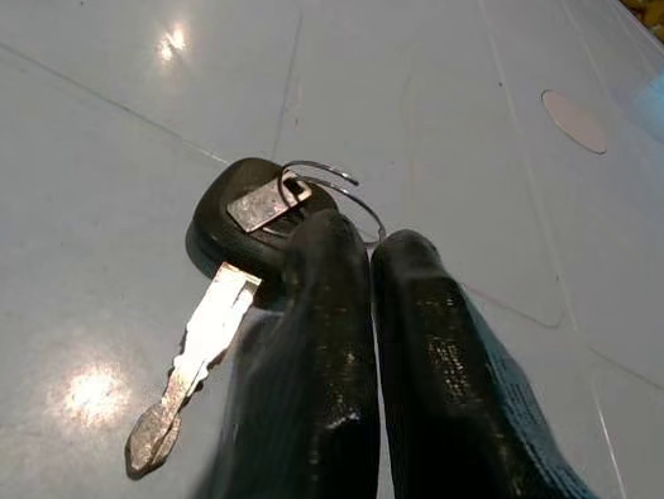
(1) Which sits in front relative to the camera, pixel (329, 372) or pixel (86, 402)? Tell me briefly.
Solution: Pixel (329, 372) is closer to the camera.
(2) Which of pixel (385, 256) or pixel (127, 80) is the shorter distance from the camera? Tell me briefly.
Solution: Pixel (385, 256) is nearer the lens.
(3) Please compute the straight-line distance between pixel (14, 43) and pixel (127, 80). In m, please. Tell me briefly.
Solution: Approximately 0.028 m.
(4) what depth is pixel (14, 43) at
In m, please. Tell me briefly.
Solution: Maybe 0.132 m.
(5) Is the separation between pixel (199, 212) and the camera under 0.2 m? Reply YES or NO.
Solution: YES
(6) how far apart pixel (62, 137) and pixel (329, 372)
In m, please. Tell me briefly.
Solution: Roughly 0.099 m.
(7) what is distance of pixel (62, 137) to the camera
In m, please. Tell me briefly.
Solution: Around 0.124 m.
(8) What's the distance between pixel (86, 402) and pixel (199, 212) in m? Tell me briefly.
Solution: About 0.048 m, straight-line.
